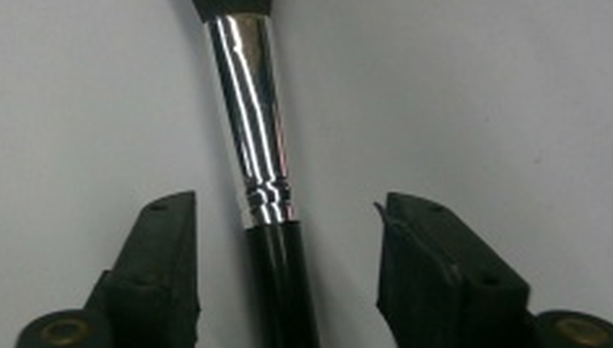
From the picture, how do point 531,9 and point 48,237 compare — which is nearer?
point 48,237

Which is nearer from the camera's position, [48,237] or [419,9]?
[48,237]

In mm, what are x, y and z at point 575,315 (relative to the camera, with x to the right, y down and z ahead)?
(34, 18, 74)

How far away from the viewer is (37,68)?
0.399 ft

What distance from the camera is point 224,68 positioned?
12.0cm

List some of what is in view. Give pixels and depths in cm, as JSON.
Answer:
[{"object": "black-handled makeup brush", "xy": [268, 128], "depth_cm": 11.7}]

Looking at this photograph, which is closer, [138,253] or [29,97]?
[138,253]

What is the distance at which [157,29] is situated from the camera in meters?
0.13

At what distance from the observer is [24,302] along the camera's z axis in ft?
0.37

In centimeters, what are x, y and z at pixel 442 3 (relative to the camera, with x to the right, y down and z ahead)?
(3.2, -4.0, 14.1)

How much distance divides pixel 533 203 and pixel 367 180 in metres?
0.04

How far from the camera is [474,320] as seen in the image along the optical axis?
73 mm

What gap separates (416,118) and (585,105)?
0.04m

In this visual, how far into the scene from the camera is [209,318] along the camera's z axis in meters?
0.12

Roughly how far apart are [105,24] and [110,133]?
0.03 m

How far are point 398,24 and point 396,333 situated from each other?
0.08m

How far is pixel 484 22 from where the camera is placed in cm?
14.2

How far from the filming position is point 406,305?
0.09 meters
